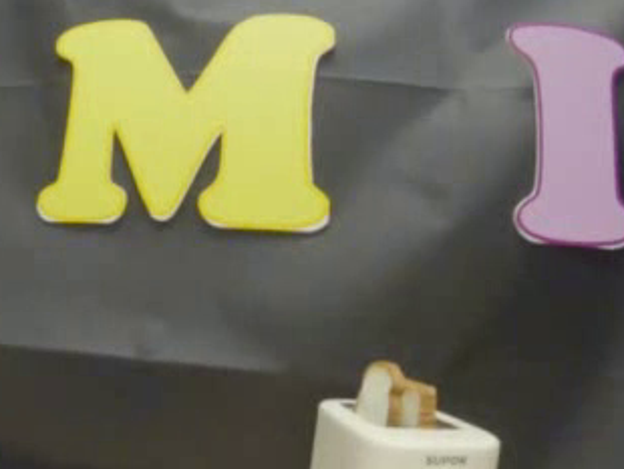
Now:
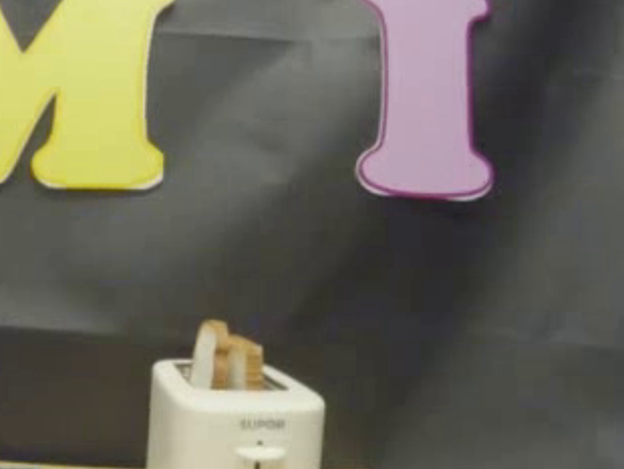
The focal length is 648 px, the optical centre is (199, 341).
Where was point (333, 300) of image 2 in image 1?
[489, 344]
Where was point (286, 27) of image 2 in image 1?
[441, 75]
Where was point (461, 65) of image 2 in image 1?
[608, 116]
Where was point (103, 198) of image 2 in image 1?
[269, 239]
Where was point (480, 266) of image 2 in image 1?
[623, 312]
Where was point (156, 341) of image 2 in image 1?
[319, 380]
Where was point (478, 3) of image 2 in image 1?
[620, 54]
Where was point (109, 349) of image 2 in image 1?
[271, 386]
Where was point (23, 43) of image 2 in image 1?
[185, 81]
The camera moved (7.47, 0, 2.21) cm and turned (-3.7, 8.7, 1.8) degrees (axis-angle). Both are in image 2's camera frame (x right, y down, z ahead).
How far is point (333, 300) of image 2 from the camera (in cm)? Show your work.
Same point in image 1: (489, 344)
Lens distortion: too large to triangulate
Depth ≈ 71.5 cm
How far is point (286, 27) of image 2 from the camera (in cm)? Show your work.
Same point in image 1: (441, 75)
Lens distortion: too large to triangulate
Depth ≈ 68.3 cm
